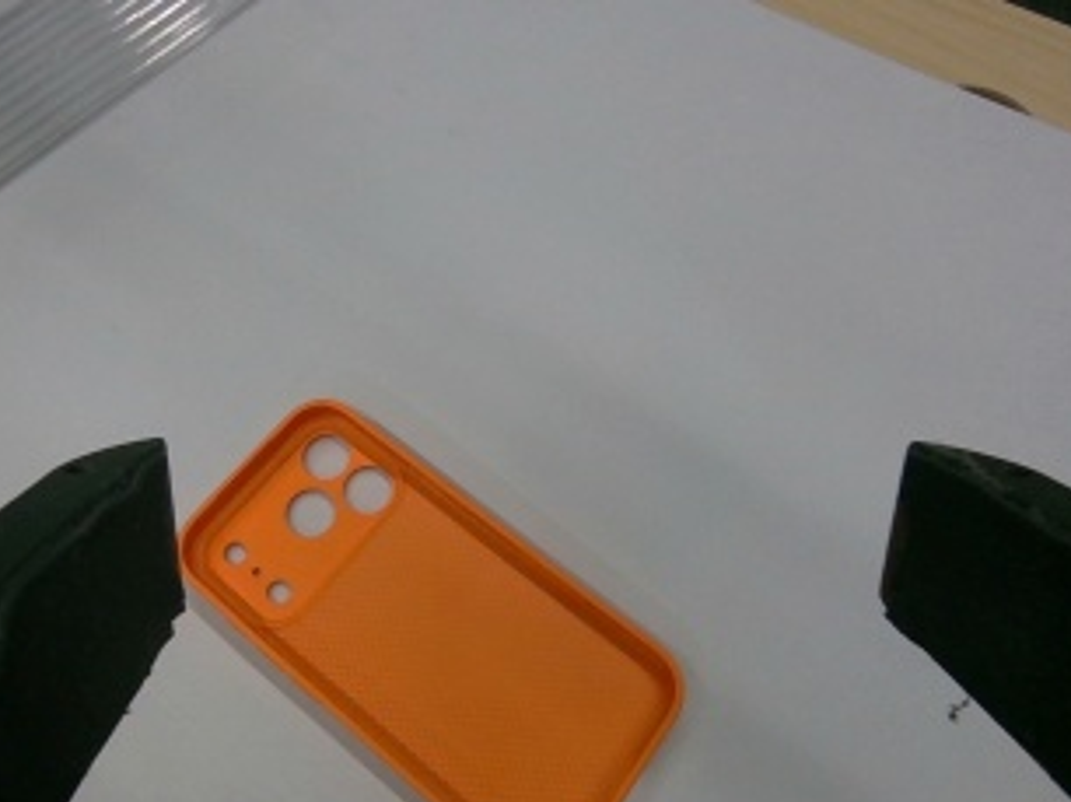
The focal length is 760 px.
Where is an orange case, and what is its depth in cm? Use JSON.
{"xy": [495, 681], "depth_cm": 22.8}
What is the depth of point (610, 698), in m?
0.225
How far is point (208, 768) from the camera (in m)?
0.223
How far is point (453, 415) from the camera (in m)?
0.267
